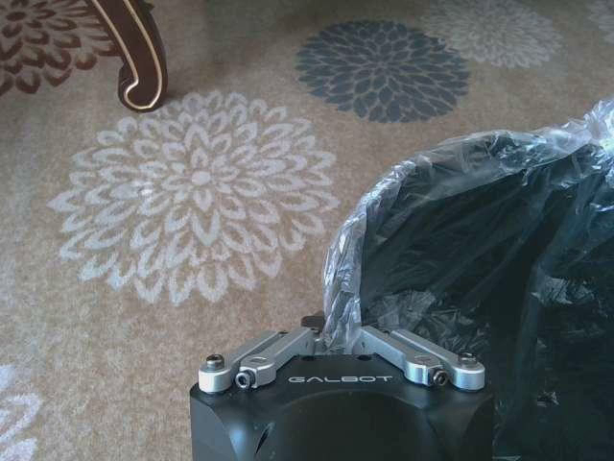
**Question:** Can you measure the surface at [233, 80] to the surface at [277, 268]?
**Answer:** 444 millimetres

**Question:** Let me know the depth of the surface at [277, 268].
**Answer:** 540 millimetres

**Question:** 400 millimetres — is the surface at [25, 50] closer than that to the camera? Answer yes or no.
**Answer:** No

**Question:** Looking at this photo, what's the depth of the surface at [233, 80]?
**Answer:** 769 millimetres

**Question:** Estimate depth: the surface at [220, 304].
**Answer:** 507 millimetres

